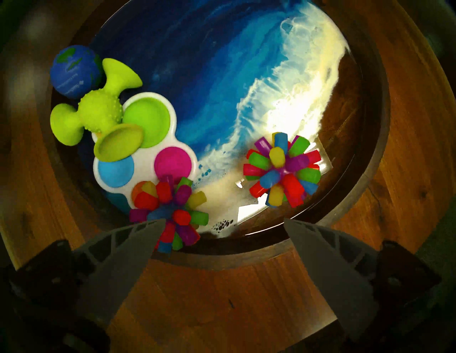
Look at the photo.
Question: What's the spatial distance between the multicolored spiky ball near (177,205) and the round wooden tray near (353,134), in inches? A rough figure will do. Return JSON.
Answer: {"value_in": 9}

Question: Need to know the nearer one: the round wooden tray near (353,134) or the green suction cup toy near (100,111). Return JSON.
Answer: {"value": "green suction cup toy"}

